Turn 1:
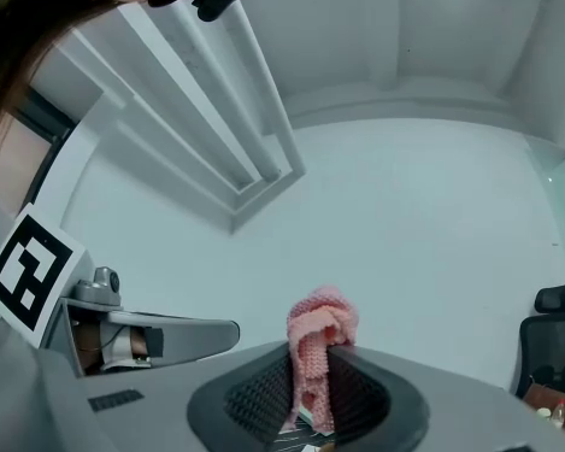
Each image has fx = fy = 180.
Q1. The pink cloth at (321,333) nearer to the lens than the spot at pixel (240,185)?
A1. yes

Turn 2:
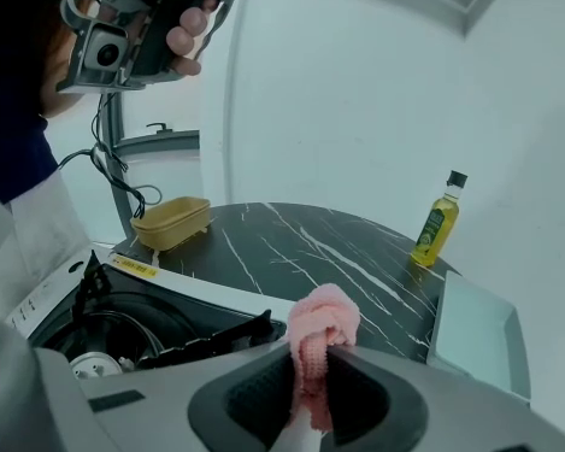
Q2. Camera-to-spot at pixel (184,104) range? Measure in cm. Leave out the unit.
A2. 88.6

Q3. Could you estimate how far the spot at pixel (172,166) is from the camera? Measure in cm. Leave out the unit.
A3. 104.3

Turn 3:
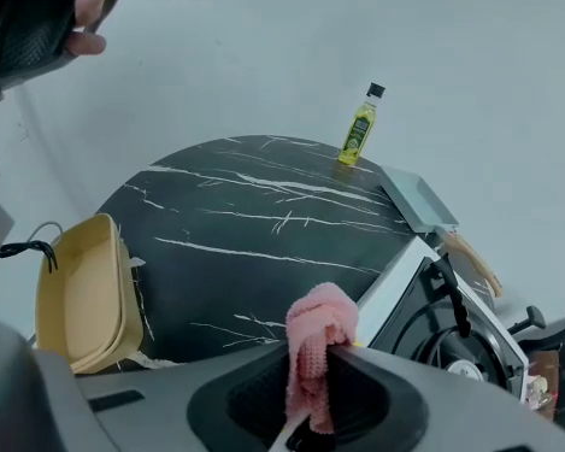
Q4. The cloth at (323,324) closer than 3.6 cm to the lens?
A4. no

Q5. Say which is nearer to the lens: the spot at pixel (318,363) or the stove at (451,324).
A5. spot at pixel (318,363)

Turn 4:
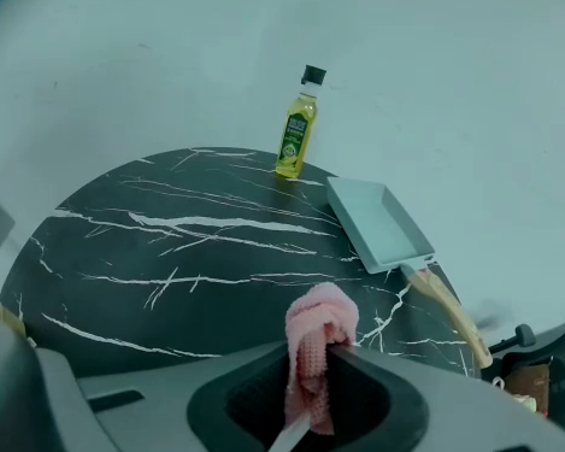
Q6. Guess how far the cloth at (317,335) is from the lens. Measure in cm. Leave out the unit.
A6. 8.1

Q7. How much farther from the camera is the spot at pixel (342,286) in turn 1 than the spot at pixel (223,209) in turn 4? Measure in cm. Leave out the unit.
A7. 59.9

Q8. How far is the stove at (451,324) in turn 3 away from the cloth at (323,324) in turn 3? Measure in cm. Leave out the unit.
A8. 13.8

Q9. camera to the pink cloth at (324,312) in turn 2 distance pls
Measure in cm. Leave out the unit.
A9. 8.4

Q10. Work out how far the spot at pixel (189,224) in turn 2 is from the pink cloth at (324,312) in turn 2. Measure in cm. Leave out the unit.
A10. 37.0

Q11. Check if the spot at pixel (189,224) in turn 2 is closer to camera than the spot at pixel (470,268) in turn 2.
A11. yes

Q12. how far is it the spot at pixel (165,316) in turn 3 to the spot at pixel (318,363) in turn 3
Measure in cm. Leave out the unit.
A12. 17.5

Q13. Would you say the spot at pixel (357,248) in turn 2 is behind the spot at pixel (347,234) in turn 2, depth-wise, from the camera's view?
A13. no

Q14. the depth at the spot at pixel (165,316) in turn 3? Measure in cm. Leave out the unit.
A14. 17.0

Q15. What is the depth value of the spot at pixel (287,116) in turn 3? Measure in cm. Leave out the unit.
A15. 66.8

